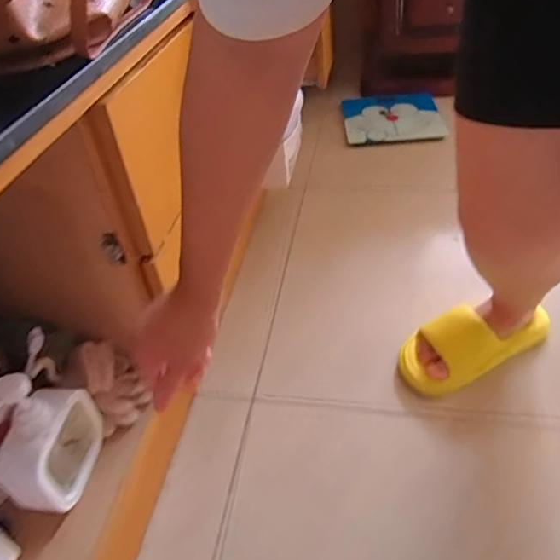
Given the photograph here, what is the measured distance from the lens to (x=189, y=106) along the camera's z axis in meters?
0.349

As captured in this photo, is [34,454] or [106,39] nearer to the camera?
[106,39]

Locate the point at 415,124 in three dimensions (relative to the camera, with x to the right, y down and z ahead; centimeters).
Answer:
(39.3, -45.2, 142.6)

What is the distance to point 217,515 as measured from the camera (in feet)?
2.435

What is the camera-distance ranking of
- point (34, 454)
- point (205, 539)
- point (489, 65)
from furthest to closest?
point (205, 539)
point (34, 454)
point (489, 65)

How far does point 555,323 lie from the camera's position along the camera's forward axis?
0.869m

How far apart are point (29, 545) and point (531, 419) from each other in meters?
0.689

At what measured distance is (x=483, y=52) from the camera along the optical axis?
18.20 inches

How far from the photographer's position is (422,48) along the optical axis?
1.457 m

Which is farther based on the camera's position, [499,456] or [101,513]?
[499,456]

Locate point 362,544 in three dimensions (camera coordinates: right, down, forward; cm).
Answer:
(11.2, 34.8, 73.6)

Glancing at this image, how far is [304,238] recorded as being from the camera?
1.155 meters

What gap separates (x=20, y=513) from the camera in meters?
0.625

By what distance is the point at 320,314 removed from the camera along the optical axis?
3.224ft

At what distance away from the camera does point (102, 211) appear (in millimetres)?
585

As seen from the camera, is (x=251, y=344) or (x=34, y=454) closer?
(x=34, y=454)

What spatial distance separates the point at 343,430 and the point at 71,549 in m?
0.396

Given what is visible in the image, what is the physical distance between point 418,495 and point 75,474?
462 mm

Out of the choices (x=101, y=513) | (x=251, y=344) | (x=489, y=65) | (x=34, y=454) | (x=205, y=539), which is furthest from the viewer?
(x=251, y=344)

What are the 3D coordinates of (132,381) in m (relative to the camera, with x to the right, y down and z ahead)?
(-0.206, 0.137, 0.747)

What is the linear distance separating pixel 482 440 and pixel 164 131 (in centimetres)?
65.2

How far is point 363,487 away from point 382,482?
0.094 feet

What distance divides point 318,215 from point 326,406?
0.502 m
